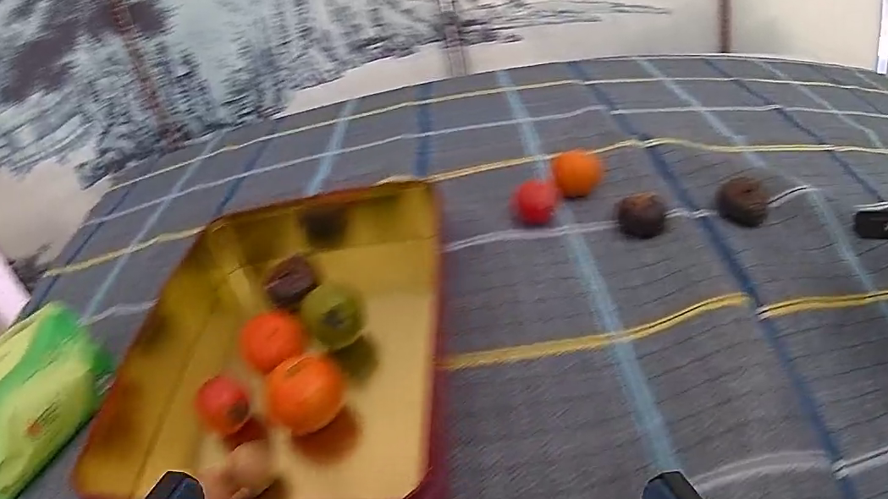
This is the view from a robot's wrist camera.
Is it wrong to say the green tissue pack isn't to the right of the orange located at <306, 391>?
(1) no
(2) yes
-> 1
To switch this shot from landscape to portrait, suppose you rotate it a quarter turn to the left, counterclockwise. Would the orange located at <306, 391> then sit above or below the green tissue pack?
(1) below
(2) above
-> 2
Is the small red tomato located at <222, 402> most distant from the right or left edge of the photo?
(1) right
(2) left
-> 1
